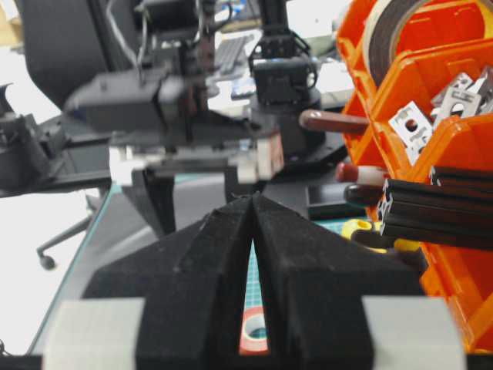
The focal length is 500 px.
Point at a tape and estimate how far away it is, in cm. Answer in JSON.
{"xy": [389, 15], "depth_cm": 36.2}
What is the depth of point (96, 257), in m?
0.57
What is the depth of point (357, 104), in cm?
52.1
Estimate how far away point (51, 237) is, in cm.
189.2
